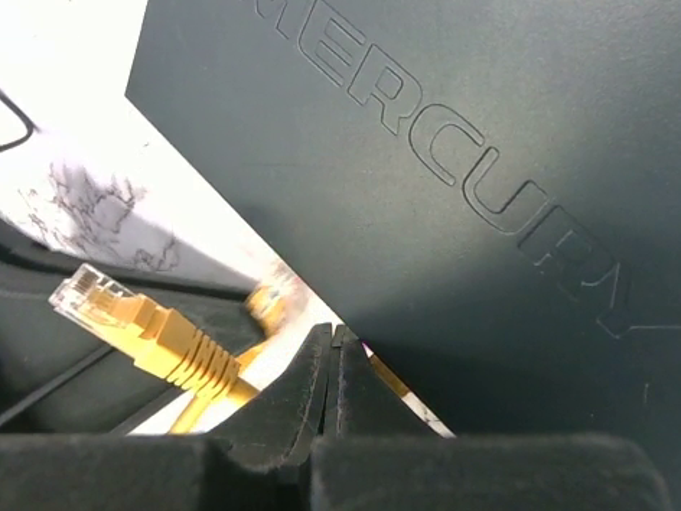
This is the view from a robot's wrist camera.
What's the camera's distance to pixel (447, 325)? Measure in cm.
11.2 cm from the camera.
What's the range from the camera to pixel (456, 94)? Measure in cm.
It's 9.7 cm away.
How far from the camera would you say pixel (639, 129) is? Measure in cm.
Its depth is about 8.2 cm.
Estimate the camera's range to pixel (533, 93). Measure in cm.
Maybe 8.9 cm.
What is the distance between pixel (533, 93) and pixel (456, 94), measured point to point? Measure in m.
It's about 0.013 m.
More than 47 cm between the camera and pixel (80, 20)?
no
